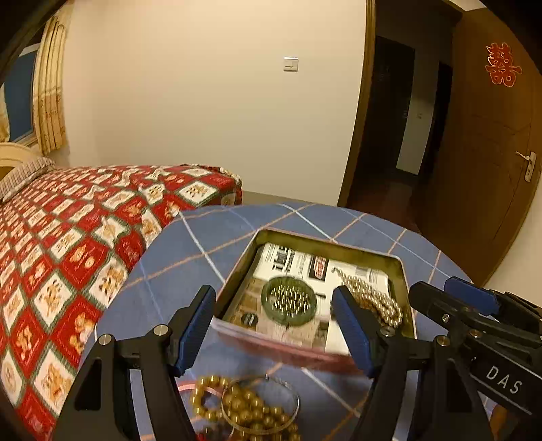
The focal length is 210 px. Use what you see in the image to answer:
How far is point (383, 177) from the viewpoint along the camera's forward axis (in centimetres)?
258.9

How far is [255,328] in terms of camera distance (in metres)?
0.204

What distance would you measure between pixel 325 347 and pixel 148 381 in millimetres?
187

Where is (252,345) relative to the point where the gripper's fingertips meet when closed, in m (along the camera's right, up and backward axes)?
(-0.018, -0.062, -0.033)

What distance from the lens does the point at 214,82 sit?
107.2 centimetres

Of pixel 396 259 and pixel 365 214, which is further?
pixel 365 214

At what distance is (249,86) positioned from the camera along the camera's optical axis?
3.520 feet

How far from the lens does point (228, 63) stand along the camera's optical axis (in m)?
0.987

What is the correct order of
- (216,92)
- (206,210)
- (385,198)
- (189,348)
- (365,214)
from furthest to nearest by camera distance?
1. (385,198)
2. (216,92)
3. (365,214)
4. (206,210)
5. (189,348)

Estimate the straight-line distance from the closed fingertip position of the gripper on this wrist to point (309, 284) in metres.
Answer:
0.138

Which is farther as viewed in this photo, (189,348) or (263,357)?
(263,357)

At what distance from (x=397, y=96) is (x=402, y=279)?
3.016 meters

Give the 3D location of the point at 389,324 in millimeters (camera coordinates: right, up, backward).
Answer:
(126, -98, -185)

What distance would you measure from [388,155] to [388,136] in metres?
0.292

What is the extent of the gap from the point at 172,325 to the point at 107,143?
7.382 feet

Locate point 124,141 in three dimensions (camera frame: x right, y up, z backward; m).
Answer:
(-1.327, 0.825, -1.383)

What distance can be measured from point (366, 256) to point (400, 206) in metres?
2.077

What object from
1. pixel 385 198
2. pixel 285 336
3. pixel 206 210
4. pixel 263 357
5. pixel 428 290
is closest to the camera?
pixel 428 290

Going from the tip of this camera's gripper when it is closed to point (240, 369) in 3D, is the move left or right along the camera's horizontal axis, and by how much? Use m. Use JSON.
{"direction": "left", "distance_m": 0.031}

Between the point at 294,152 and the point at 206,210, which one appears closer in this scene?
the point at 206,210

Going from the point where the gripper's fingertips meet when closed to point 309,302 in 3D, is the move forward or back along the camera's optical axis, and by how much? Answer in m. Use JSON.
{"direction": "forward", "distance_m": 0.089}

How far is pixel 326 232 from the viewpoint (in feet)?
1.128

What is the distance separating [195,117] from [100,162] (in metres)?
1.312

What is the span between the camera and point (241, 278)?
246 millimetres

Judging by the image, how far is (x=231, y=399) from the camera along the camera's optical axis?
12.4cm

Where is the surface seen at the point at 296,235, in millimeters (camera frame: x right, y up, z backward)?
(30, -3, -269)

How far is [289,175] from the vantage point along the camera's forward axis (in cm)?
140.2
